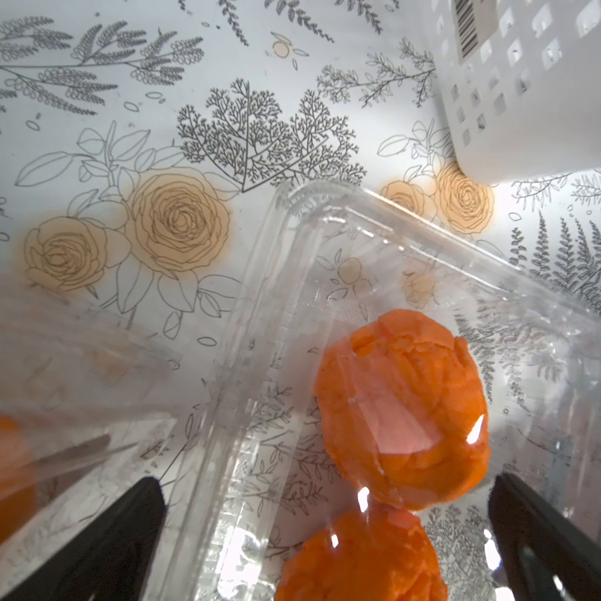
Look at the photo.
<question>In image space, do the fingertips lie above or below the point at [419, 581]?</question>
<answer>Above</answer>
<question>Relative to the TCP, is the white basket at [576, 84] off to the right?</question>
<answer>Yes</answer>
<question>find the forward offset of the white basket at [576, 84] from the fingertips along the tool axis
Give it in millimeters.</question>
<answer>53 millimeters</answer>
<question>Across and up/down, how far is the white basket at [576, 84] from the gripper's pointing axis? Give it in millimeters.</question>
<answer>75 millimeters right and 96 millimeters up</answer>
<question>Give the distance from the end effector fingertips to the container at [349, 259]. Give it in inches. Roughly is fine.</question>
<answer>4 inches</answer>
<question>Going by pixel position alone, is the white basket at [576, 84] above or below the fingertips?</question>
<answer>Above</answer>
